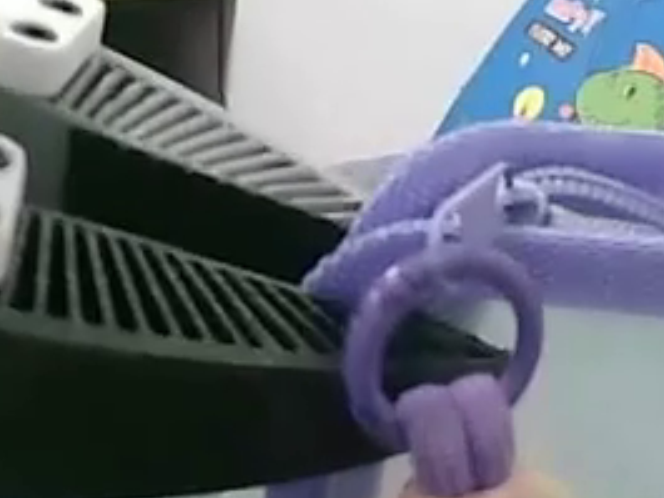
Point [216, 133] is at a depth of 0.154 m.
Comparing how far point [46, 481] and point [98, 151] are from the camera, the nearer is point [46, 481].
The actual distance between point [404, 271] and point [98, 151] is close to 0.041 m.
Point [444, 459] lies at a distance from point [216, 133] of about 0.055 m.
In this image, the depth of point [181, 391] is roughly 0.112 m.
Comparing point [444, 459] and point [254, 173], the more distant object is point [254, 173].
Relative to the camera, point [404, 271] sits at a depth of 0.126 m.
